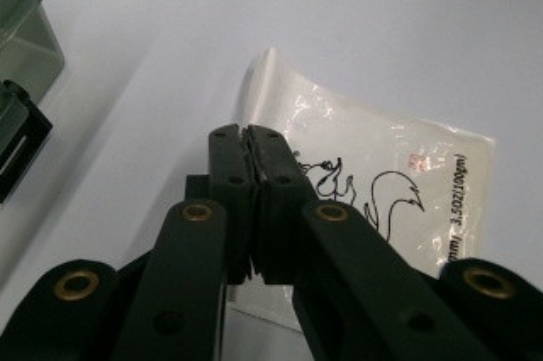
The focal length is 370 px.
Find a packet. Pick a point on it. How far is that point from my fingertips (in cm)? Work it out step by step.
Where the fingertips would meet: at (251, 164), depth: about 11.2 cm
Packet: at (399, 165), depth: about 12.4 cm
Forward = object depth - fingertip depth = 12.4 - 11.2 = 1.2 cm
Right of the fingertips: about 5.1 cm
Down from the fingertips: about 0.1 cm
Total distance = sqrt(forward^2 + right^2 + down^2) = sqrt(1.2^2 + 5.1^2 + 0.1^2) = 5.2 cm
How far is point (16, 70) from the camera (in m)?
0.096
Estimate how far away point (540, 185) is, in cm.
12.7
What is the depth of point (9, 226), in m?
0.104
